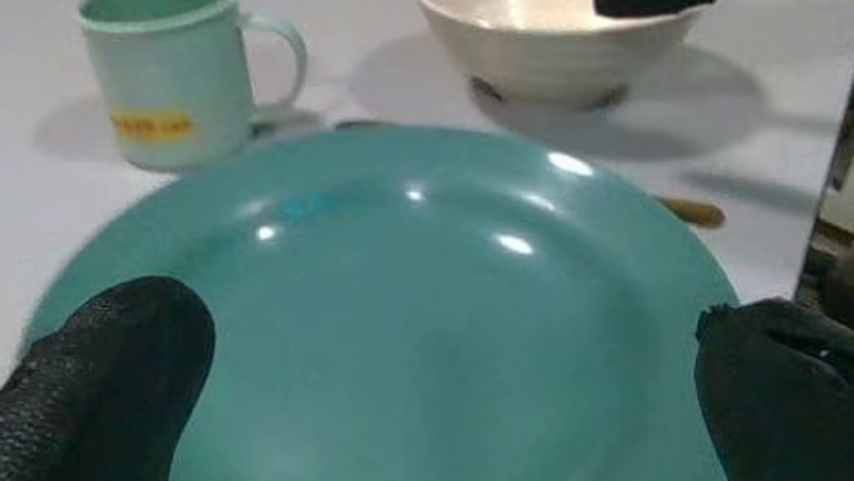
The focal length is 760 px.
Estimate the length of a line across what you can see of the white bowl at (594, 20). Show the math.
Real size ≈ 12.5 cm
Edges: (428, 20), (692, 20)
Size in the image = 692 − 428 = 264 px
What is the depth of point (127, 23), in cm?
39.0
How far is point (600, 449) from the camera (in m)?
0.220
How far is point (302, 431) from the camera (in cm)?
24.1
